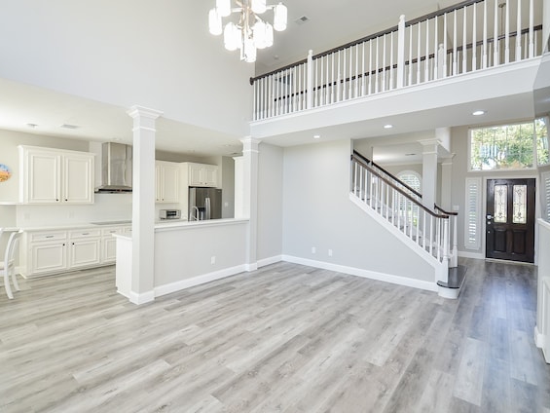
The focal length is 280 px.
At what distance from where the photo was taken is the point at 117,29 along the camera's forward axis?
347 centimetres

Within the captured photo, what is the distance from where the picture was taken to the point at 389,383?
2.23m

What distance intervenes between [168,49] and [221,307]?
374cm

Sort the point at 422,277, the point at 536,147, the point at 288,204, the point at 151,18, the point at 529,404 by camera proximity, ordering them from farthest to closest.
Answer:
the point at 288,204, the point at 422,277, the point at 151,18, the point at 536,147, the point at 529,404

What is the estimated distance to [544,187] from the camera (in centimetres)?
219

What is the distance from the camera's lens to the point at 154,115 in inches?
151

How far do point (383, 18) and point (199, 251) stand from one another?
5.74 meters

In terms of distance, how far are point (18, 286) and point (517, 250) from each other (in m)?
10.2

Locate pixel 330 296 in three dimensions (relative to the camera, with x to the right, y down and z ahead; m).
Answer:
(0.83, 1.35, 4.15)

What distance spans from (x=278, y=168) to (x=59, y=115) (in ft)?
12.8

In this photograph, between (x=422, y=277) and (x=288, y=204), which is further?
(x=288, y=204)

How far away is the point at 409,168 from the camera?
985 centimetres

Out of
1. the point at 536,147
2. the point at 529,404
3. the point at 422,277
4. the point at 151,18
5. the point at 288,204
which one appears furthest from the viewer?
the point at 288,204

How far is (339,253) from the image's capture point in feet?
18.1

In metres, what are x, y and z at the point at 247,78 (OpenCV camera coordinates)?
(-0.53, -2.46, 5.32)

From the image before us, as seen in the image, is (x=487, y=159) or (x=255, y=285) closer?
(x=255, y=285)

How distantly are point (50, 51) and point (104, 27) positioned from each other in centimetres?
73

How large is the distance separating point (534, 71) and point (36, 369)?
5.46 meters

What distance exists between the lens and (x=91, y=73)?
10.7ft

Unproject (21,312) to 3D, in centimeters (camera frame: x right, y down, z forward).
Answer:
(-316, 132, 343)

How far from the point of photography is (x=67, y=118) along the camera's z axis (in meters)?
4.03

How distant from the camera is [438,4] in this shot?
504 cm

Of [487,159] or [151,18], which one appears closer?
[151,18]
